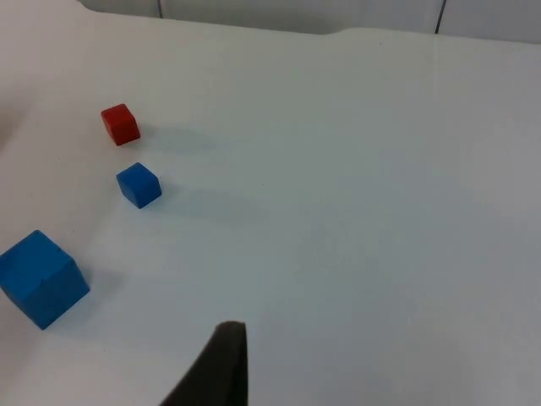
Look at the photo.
[request] Teleop here, how wide is the small blue block near (138,182) so I can set the jaws? Tell me briefly.
[reply] The small blue block near (138,182) is roughly 3.6 centimeters across.
[request] Teleop here, how wide is the small red block near (119,120) so I can set the jaws? Tell me briefly.
[reply] The small red block near (119,120) is roughly 3.2 centimeters across.
